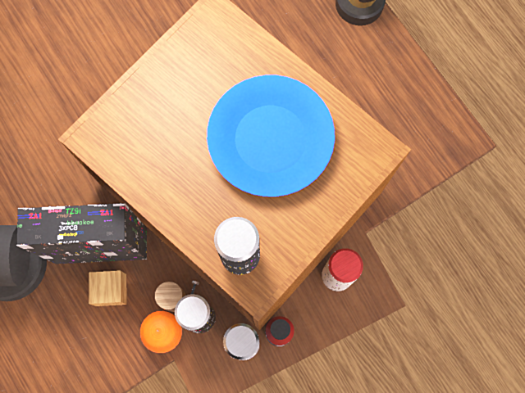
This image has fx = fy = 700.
distance from the plate at pixel (271,135) to the box at pixel (82,233) is roughly 308 mm
From the lens, the plate at pixel (271,135) is about 984 mm away.
The estimated depth of the can at pixel (241,341) from the camera is 1042 mm.
Of the two, the spot at pixel (389,252) and the spot at pixel (160,304), the one nearest the camera is the spot at pixel (160,304).
Of the spot at pixel (456,129) and the box at pixel (82,233), the one sitting further away is the spot at pixel (456,129).
